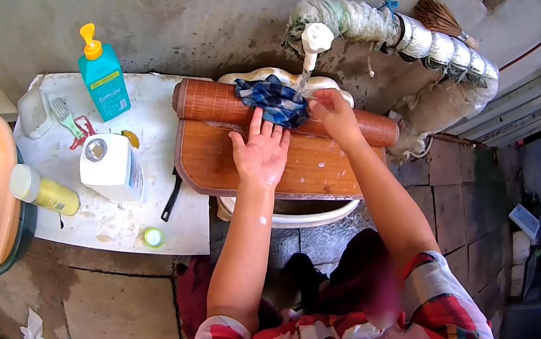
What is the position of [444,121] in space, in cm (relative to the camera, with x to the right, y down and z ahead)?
(59.4, -15.3, 66.1)

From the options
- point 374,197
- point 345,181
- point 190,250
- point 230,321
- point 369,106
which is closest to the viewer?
point 230,321

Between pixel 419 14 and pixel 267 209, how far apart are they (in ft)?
1.617

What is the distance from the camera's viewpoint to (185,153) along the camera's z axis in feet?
1.580

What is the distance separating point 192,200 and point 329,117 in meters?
0.336

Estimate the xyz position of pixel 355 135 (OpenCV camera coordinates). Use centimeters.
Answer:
(14.6, -5.7, 39.6)

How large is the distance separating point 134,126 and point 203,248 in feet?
1.075

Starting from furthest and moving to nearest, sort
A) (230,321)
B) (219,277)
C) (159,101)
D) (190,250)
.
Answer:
1. (159,101)
2. (190,250)
3. (219,277)
4. (230,321)

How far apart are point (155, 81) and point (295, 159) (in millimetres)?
418

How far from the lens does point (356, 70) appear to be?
2.010 ft

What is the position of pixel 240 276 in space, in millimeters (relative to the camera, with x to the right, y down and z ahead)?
(-45, 161, 338)

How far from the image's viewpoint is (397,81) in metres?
0.660

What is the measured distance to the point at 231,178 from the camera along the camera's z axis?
498 mm

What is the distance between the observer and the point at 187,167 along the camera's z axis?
1.558 feet

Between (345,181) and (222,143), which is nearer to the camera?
(222,143)

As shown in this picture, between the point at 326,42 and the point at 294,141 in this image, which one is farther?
the point at 294,141

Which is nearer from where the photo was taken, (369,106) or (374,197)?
(374,197)

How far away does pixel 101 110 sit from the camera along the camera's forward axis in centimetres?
42.5

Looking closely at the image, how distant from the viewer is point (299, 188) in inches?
22.24

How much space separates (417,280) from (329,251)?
778 millimetres

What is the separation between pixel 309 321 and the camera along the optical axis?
316 mm

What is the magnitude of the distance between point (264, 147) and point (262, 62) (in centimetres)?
26.6

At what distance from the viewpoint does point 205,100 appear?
46.4 centimetres
